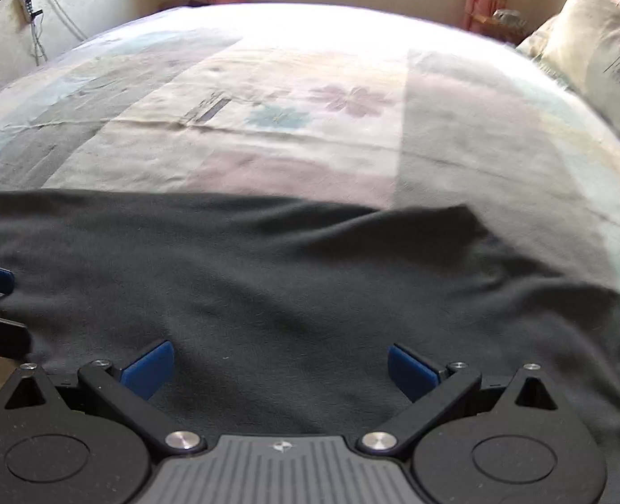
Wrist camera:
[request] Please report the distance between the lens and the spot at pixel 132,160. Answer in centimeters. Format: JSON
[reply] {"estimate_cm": 28.6}
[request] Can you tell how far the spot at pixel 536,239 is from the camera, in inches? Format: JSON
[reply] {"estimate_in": 9.3}
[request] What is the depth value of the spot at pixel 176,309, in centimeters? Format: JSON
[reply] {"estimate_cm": 17.0}
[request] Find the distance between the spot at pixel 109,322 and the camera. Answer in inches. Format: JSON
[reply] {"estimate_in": 6.4}
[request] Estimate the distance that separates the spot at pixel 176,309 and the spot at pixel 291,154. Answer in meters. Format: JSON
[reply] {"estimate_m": 0.182}
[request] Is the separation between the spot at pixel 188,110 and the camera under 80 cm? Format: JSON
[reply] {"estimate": true}
